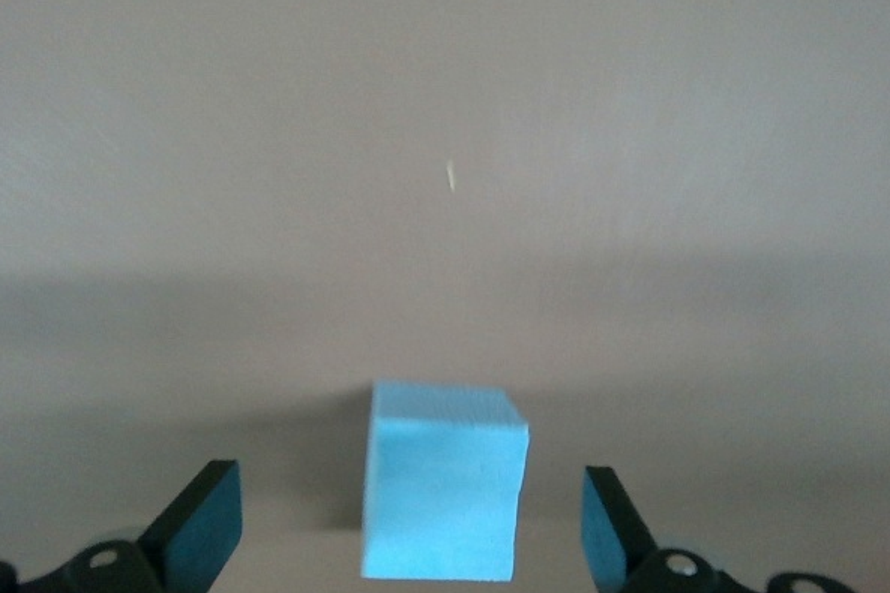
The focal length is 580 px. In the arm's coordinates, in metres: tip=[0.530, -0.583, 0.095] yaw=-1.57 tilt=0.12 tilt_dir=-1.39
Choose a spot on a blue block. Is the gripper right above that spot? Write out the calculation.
Blue block: at (446, 485)
Going straight down, the gripper lands at: (407, 460)
Offset right in the image: about 0.013 m
Offset up in the image: about -0.009 m
Image right, in the arm's axes = (cos(yaw), sin(yaw)) = (cos(-1.57), sin(-1.57)) = (0.001, -1.000)
Image up, in the arm's axes = (-sin(yaw), cos(yaw)) = (1.000, 0.001)
Move = offset right * image right + offset up * image up = 0.013 * (0.001, -1.000) + (-0.009) * (1.000, 0.001) = (-0.009, -0.013) m
New position = tip + move = (0.530, -0.583) + (-0.009, -0.013) = (0.521, -0.596) m
Distance to move = sqrt((-0.009)^2 + (-0.013)^2) = 0.016 m
Lined up (within 0.02 m)? 0.016 < 0.02, so yes
